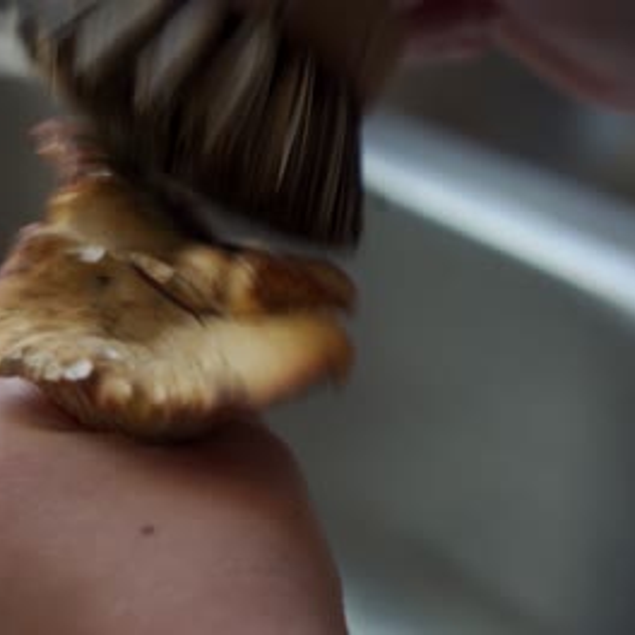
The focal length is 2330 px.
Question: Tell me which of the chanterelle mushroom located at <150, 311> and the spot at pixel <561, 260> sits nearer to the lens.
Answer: chanterelle mushroom located at <150, 311>

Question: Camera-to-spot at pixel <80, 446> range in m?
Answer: 0.408

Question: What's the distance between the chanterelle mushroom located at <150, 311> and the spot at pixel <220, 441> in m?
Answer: 0.026

